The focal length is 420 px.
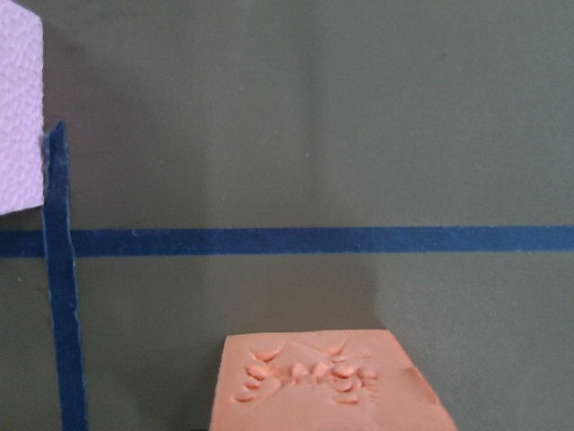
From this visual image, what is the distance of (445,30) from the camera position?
144 millimetres

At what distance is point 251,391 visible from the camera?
0.119m

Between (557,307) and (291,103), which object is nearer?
(291,103)

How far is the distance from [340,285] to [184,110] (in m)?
0.084

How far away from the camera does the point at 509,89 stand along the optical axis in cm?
14.9

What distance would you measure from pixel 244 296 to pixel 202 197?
0.040 metres

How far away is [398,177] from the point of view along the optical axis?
15.2cm

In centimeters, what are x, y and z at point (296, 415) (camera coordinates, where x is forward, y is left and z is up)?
(10.8, -0.2, -5.2)

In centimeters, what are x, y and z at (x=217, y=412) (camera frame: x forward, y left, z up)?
(11.0, 1.8, -5.2)

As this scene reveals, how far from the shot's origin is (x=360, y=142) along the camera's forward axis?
14.8 centimetres

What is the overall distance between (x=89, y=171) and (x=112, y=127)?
1.7cm

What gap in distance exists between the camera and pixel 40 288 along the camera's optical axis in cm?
14.7

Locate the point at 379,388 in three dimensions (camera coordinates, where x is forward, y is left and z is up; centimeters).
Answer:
(12.0, -2.7, -4.9)

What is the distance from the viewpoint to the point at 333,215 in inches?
5.99

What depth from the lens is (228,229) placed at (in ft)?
0.491

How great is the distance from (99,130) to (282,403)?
0.105 metres

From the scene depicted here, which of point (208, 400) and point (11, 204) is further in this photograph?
point (208, 400)

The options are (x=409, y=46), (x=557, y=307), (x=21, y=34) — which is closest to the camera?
(x=21, y=34)

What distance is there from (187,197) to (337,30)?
77mm

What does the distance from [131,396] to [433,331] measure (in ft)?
0.389

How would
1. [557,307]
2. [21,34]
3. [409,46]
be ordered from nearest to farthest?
1. [21,34]
2. [409,46]
3. [557,307]

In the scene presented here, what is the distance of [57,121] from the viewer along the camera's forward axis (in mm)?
139
